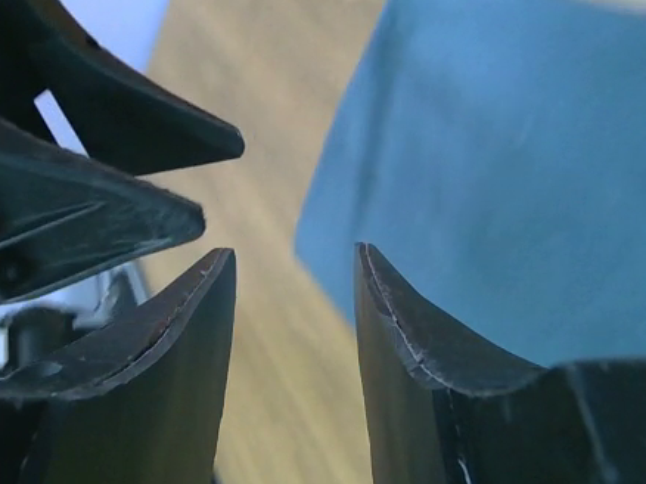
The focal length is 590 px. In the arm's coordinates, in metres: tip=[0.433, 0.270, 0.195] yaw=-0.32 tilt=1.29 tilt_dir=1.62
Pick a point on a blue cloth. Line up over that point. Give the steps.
Blue cloth: pixel (558, 158)
Where the gripper would land: (592, 276)
Offset right in the image ≈ -0.009 m
Offset up in the image ≈ 0.053 m
Image right, in the arm's axes = (cos(yaw), sin(yaw)) = (cos(-0.32), sin(-0.32)) = (0.949, -0.315)
Image up, in the arm's axes = (-sin(yaw), cos(yaw)) = (0.315, 0.949)
Move = offset right × image right + offset up × image up = -0.009 × (0.949, -0.315) + 0.053 × (0.315, 0.949) = (0.008, 0.053) m
New position = tip + move = (0.433, 0.270) + (0.008, 0.053) = (0.441, 0.323) m
Length of the move = √(0.008² + 0.053²) = 0.054 m
Already lined up (within 0.02 m)? 0.054 ≥ 0.02, so no
